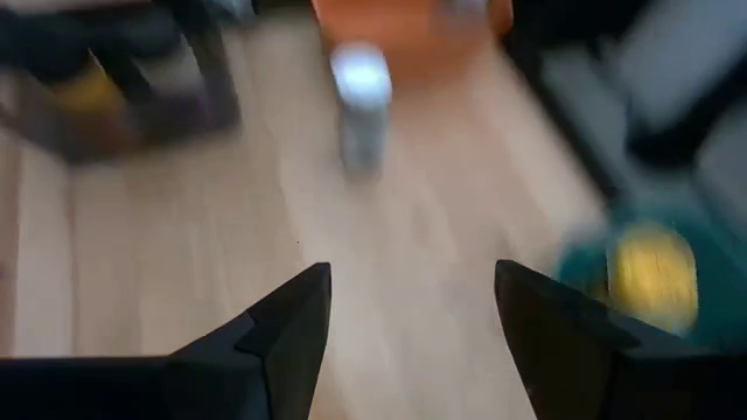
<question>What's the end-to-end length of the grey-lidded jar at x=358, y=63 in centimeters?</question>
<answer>About 12.4 cm</answer>
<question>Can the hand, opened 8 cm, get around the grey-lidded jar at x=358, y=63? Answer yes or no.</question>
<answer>Yes</answer>
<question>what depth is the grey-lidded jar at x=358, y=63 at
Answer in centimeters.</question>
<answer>About 29.9 cm</answer>
